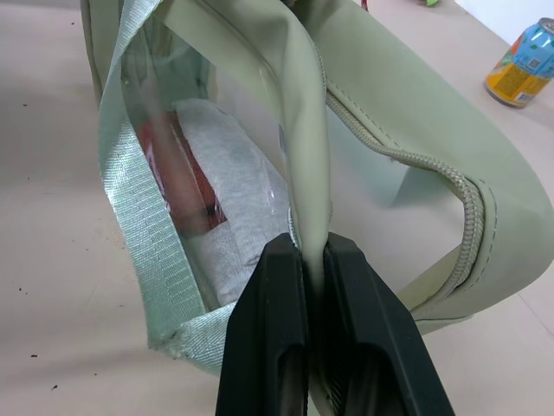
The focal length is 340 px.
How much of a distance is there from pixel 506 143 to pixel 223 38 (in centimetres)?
9.9

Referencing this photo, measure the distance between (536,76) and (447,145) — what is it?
0.442m

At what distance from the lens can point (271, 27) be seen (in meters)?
0.102

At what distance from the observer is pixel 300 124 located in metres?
0.089

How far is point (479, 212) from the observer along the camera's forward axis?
81mm

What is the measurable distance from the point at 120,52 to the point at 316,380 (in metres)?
0.144

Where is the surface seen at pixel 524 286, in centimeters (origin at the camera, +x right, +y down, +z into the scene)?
(7.4, 2.3, 10.0)

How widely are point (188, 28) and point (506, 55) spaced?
46.8 cm

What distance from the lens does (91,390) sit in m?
0.169

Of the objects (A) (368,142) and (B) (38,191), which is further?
(B) (38,191)

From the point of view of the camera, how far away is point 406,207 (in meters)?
0.288

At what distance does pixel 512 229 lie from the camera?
8.5 cm

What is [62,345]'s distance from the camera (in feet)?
0.582

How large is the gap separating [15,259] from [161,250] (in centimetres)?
12.1

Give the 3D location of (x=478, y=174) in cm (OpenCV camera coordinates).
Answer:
(5.5, -0.9, 9.1)

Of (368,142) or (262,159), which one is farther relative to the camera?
(262,159)

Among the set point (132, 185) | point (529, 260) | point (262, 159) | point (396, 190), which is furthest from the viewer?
point (396, 190)

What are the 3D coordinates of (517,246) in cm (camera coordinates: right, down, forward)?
(6.3, 1.0, 8.7)

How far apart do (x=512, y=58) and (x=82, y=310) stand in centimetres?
52.3

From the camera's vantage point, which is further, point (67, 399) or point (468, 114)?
point (67, 399)

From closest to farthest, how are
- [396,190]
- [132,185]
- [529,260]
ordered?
1. [529,260]
2. [132,185]
3. [396,190]

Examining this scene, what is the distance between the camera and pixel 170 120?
0.207m

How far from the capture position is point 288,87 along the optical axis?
0.093m
